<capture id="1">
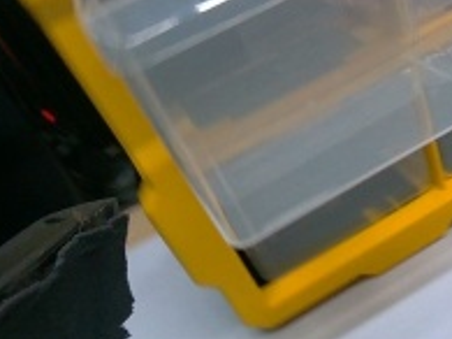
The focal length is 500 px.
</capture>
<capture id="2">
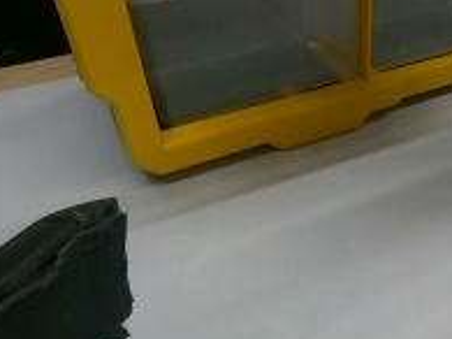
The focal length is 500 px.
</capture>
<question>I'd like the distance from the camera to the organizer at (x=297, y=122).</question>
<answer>About 274 mm from the camera.</answer>
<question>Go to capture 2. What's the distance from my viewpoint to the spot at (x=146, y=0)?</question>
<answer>220 mm from the camera.</answer>
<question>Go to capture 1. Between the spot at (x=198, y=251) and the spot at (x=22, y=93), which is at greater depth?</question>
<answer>The spot at (x=22, y=93), it's more distant.</answer>
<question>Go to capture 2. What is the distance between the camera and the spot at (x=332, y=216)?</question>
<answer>Roughly 234 mm.</answer>
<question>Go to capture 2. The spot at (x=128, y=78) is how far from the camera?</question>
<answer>About 234 mm.</answer>
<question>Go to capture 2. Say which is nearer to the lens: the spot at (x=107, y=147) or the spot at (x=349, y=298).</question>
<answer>It's the spot at (x=349, y=298).</answer>
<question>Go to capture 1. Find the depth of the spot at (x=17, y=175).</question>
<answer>Approximately 1396 mm.</answer>
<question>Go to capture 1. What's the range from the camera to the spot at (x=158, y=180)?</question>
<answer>Depth: 223 mm.</answer>
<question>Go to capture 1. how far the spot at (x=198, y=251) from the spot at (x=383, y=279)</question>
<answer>roughly 110 mm</answer>
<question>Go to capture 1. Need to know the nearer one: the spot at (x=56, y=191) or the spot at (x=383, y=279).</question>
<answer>The closer one is the spot at (x=383, y=279).</answer>
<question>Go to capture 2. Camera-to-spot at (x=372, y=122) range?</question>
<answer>It's roughly 294 mm from the lens.</answer>
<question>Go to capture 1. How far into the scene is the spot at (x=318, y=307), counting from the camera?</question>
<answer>Maybe 281 mm.</answer>
